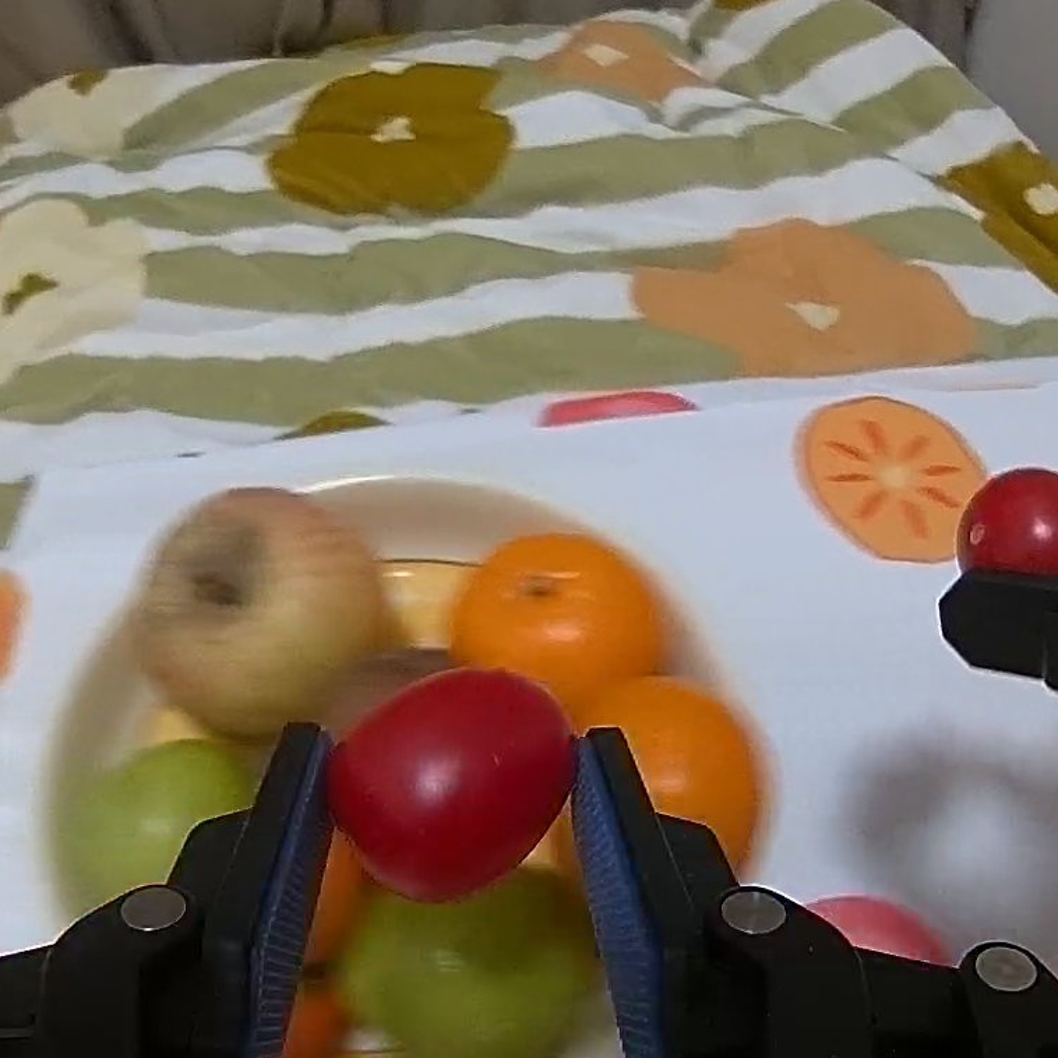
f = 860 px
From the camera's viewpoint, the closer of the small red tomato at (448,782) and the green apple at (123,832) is the small red tomato.
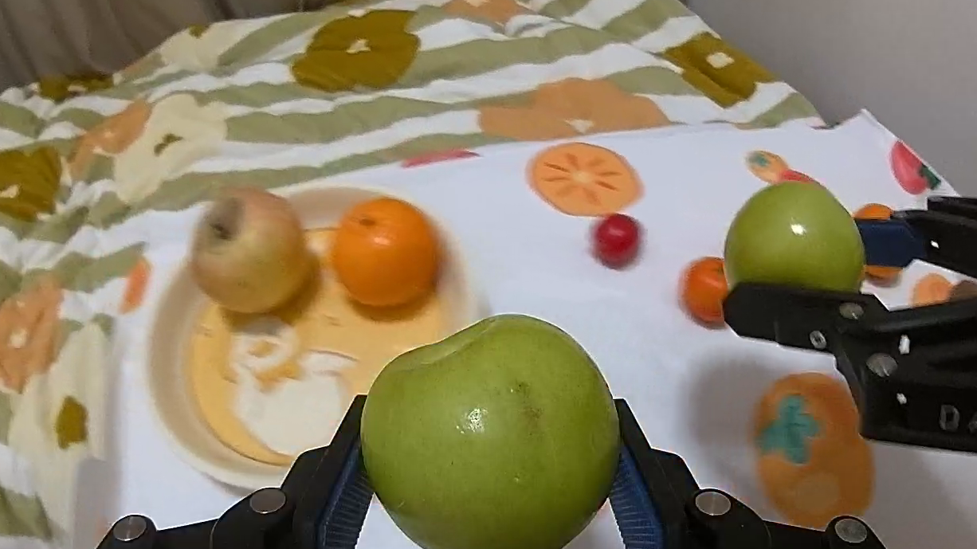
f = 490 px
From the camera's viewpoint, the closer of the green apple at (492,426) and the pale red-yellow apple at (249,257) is the green apple.
